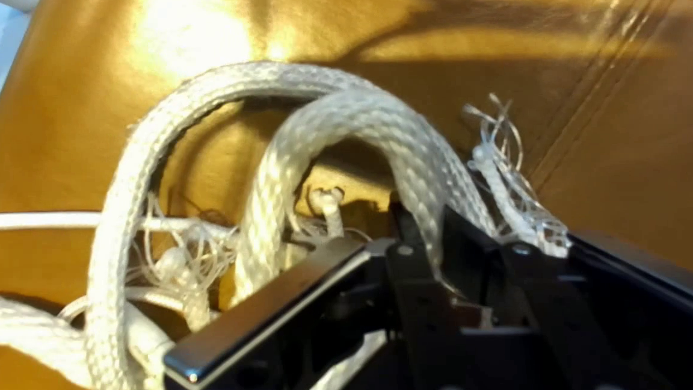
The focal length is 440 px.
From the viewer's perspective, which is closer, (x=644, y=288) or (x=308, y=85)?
(x=644, y=288)

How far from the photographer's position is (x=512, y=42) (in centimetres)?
17.8

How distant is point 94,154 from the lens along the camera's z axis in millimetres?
193

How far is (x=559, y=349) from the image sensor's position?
8.0cm

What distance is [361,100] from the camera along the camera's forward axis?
0.529 ft

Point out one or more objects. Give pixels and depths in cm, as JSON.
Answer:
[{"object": "tan leather chair seat", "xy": [597, 151], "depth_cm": 17.6}]

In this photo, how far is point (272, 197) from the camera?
0.168 m

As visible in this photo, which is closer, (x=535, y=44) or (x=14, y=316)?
(x=535, y=44)

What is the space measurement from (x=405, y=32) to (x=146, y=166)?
4.67 inches

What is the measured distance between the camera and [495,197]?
0.173 metres

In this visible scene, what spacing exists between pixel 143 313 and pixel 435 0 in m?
0.184

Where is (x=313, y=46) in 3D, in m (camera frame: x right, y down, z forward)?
(-0.014, -0.063, 0.185)

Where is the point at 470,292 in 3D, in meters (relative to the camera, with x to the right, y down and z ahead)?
(0.042, 0.033, 0.150)

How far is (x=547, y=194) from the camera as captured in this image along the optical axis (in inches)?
7.02

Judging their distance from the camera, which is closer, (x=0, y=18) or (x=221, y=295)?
(x=221, y=295)

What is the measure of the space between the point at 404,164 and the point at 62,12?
0.520 ft

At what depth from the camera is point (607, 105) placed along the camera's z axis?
0.175 m

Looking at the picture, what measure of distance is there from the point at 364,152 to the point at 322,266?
74 millimetres
